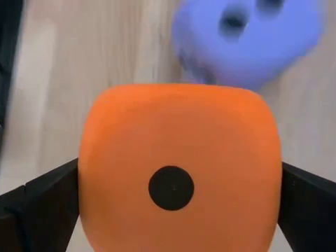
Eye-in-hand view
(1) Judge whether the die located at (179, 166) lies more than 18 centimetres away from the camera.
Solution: nope
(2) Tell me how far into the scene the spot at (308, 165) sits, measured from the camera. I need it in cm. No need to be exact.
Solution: 21 centimetres
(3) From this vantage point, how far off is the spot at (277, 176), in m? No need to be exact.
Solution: 0.08 metres
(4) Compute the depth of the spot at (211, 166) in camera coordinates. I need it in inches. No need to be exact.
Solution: 3 inches
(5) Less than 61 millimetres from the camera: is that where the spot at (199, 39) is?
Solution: nope
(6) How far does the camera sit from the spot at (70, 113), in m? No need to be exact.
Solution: 0.23 metres
